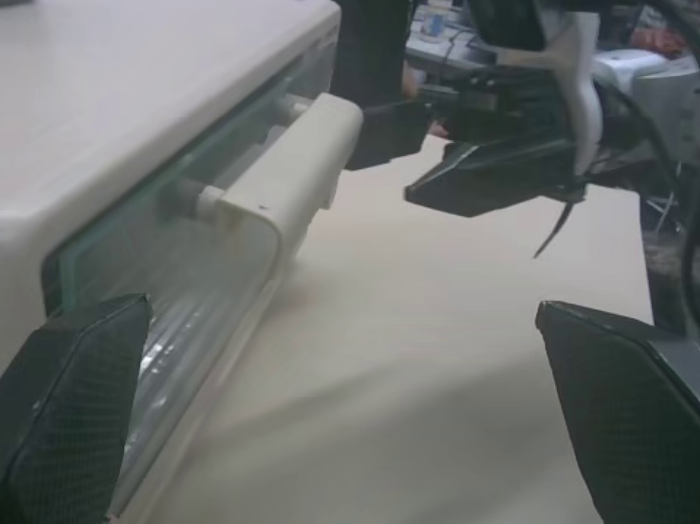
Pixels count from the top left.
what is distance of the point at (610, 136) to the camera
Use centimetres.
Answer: ~26.8 cm
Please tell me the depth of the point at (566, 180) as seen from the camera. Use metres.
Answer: ~0.256 m
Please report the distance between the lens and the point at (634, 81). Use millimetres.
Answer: ~270 mm
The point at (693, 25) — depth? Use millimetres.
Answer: ~222 mm
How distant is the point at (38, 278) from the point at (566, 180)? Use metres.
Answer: ~0.219 m
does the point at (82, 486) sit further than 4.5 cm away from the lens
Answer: yes
